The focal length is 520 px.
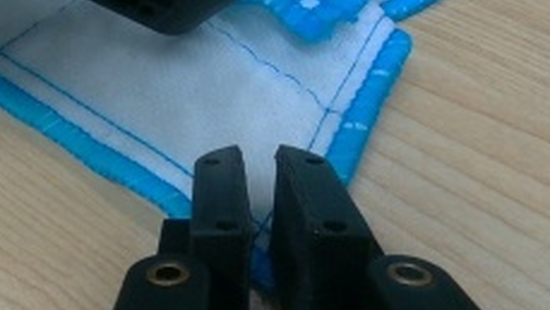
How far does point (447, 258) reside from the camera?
0.374 feet

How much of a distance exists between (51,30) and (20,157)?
40mm

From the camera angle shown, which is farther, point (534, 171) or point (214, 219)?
point (534, 171)

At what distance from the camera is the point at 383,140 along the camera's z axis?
12.9 cm

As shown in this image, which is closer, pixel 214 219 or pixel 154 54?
pixel 214 219

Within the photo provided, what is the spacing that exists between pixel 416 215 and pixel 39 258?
8.2 cm

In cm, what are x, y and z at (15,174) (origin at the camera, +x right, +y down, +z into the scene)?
(-6.1, 0.4, 11.6)

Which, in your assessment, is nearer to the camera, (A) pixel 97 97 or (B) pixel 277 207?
(B) pixel 277 207

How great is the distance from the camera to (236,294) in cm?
7.5

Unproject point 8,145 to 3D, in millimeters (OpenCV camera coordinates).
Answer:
(-65, -2, 120)

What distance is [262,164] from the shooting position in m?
0.105

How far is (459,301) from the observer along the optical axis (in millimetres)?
67

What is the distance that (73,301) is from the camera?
10.2cm

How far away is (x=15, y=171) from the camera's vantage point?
117 millimetres

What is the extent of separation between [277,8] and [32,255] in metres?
0.078

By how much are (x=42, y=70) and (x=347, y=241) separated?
99 millimetres

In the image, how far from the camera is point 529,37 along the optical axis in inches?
5.91

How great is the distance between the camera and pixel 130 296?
6.3 cm

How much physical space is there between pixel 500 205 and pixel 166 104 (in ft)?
0.252

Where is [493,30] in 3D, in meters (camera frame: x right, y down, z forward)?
(0.058, -0.034, 0.151)

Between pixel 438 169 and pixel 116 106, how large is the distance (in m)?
0.078
